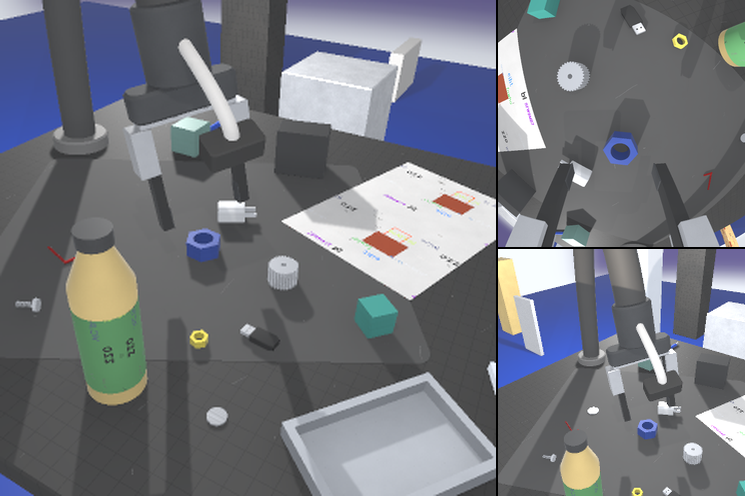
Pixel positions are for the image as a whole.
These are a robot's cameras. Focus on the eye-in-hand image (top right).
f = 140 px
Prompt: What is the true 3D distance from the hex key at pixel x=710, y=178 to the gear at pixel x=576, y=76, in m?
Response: 0.261 meters

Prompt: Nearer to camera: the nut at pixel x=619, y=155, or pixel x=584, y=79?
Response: pixel x=584, y=79

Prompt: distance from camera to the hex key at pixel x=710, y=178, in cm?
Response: 19.9 centimeters

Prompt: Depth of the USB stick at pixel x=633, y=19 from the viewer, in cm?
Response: 13.0 centimeters

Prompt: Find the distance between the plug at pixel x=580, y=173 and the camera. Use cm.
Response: 19.0 centimeters

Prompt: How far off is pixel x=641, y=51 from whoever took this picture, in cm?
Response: 15.0 centimeters

